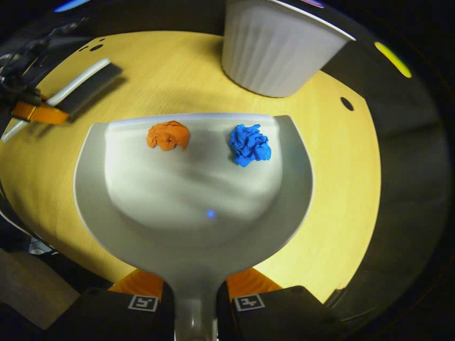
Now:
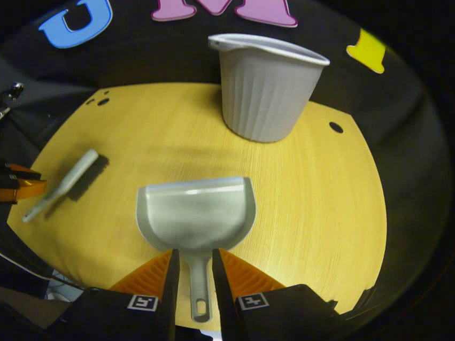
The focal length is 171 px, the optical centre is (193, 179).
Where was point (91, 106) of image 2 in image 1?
[83, 52]
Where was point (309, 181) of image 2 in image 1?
hidden
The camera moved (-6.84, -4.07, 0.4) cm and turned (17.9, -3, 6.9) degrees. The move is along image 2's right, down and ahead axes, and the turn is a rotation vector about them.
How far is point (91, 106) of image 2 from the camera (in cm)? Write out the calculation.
Same point in image 1: (83, 52)
Lens distortion: too large to triangulate
Depth ≈ 51.2 cm
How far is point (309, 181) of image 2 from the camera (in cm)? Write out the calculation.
Same point in image 1: hidden, so can't triangulate
Depth ≈ 30.1 cm
